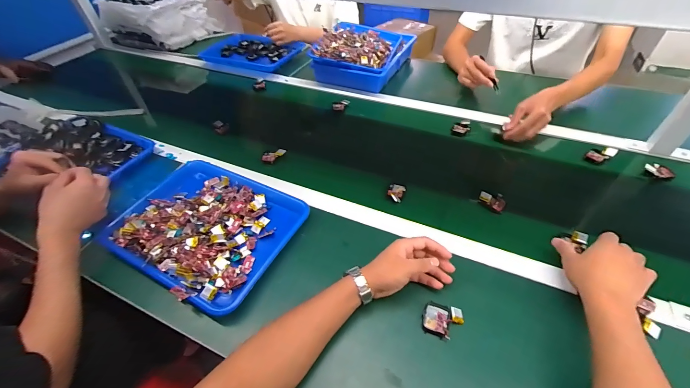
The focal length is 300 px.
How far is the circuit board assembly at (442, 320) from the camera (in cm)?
45.4
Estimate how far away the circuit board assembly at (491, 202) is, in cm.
61.1
